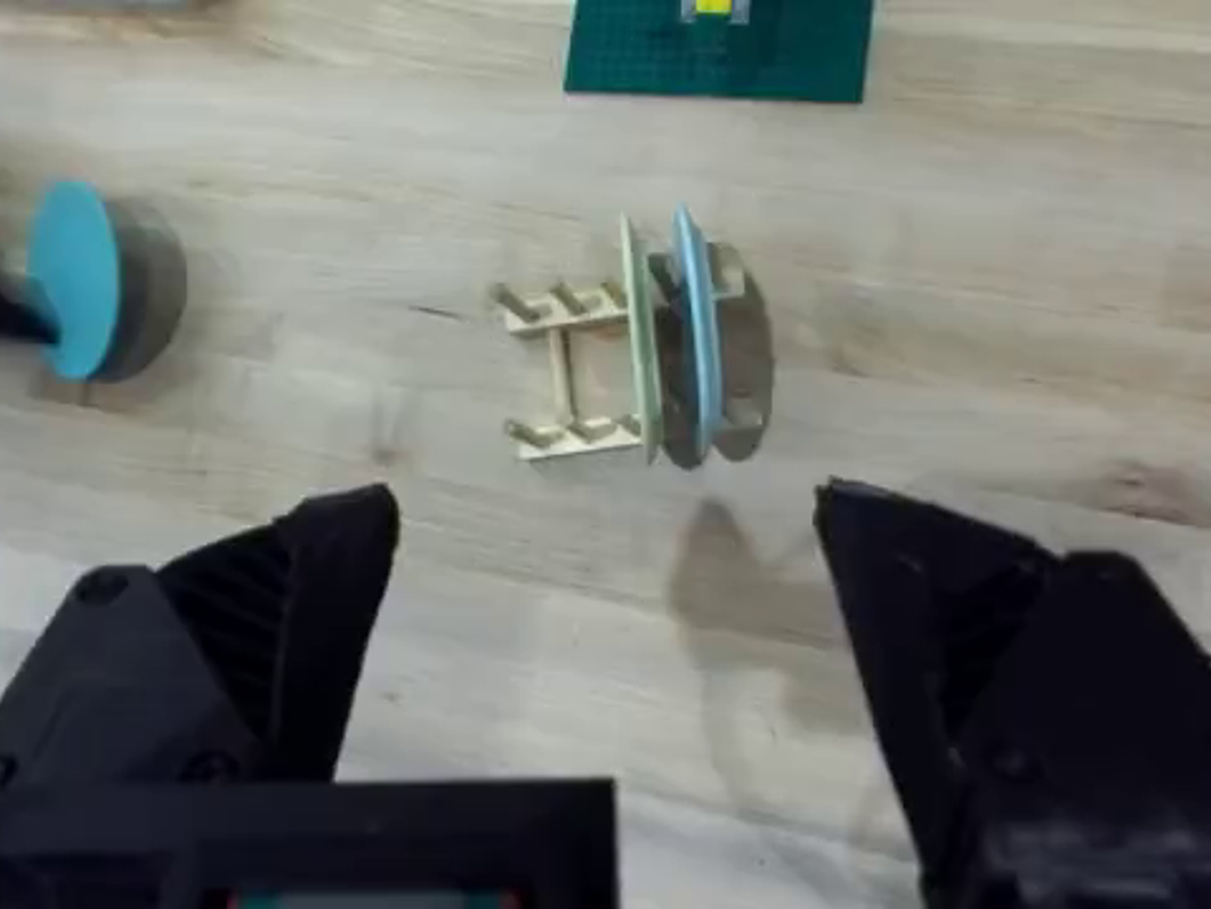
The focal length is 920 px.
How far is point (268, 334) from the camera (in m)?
0.535
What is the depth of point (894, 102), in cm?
47.3
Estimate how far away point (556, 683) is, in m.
0.478
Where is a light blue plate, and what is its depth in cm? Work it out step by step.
Location: (71, 236)
Endpoints: (74, 183), (74, 380)
Span in pixels = 380 - 183 = 197 px
True span: about 11.3 cm
Depth = focal length * true span / span in pixels = 920 * 11.3 / 197 = 52.8 cm
